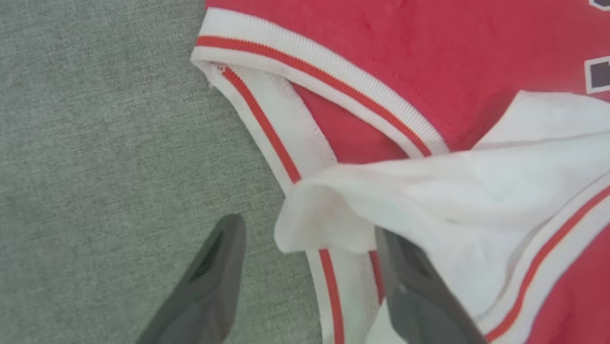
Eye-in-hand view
Query: distance camera the surface at (414, 259)
Give it in inches. Digits only.
Result: 3.4
Query: How far does the camera sit from the surface at (140, 0), in inches? Digits only.
Result: 6.0
Query: How far into the scene is the surface at (282, 65), counting from the camera, in inches? Digits only.
Result: 5.4
Query: Estimate depth: the surface at (197, 32). Give it in inches. Digits only.
Result: 5.9
Query: At what distance from the camera does the surface at (482, 67) appear, in inches? Digits only.
Result: 5.9
